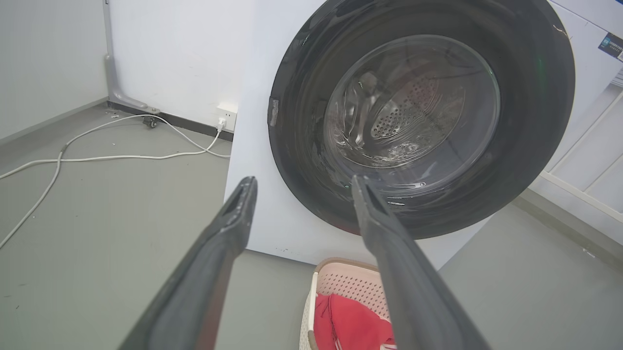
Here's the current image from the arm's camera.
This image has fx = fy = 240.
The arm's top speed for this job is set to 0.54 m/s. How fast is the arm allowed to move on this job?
The arm may move at up to 0.54 m/s.
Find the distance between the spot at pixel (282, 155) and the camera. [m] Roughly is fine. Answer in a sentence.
In this image, the depth of the spot at pixel (282, 155) is roughly 0.46 metres.
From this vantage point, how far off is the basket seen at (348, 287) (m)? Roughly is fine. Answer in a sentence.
From the lens, the basket seen at (348, 287) is about 0.62 metres away.
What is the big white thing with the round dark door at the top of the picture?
A front-loading washing machine
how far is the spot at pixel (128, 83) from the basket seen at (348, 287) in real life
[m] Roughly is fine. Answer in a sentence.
Going straight from the basket seen at (348, 287) to the spot at pixel (128, 83) covers 1.22 metres.
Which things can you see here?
Washing machine, basket, red cloth, white cable, wall outlet, gripper
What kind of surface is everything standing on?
A smooth grey floor
